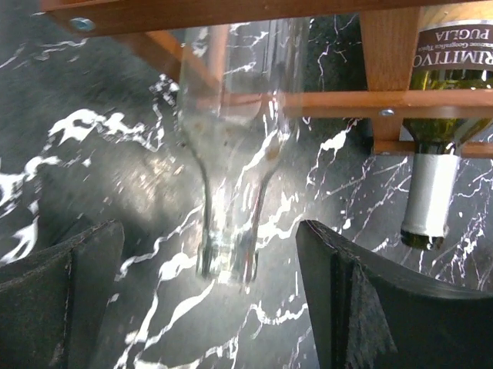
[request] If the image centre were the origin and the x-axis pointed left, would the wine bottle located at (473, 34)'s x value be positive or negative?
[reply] Negative.
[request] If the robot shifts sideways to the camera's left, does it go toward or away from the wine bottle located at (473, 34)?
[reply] Away from.
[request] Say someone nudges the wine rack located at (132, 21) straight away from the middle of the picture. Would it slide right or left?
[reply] Left.
